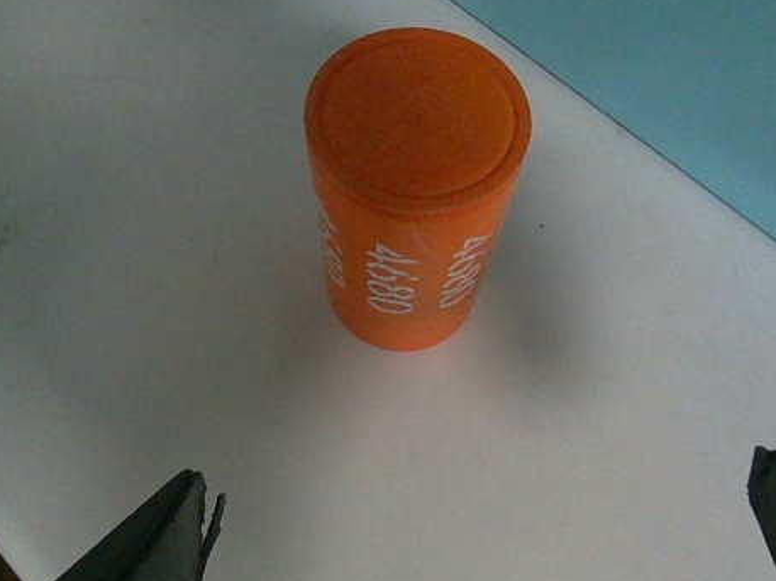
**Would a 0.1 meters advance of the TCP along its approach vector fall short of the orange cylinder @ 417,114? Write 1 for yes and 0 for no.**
0

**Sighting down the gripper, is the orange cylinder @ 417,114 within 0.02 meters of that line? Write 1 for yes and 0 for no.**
0

